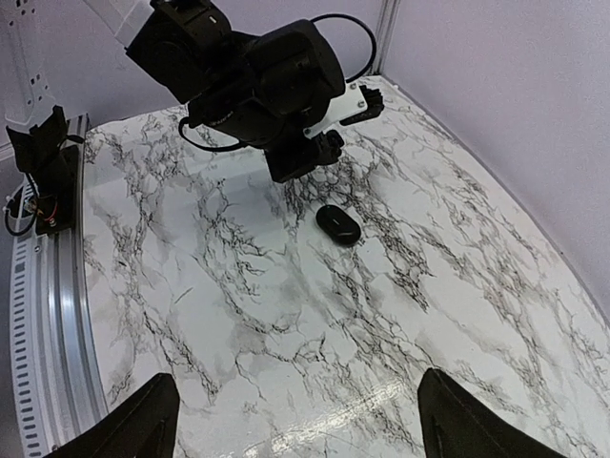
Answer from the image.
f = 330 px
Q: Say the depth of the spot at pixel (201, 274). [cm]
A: 38.1 centimeters
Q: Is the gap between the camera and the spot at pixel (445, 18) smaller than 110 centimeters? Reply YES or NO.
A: YES
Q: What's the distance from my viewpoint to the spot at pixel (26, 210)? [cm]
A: 40.8 centimeters
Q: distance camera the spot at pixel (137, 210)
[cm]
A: 43.1 centimeters
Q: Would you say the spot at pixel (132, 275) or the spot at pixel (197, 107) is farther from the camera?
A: the spot at pixel (132, 275)
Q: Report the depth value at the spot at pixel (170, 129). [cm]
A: 55.2 centimeters
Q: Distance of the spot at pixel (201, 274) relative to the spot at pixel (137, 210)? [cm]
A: 14.7 centimeters
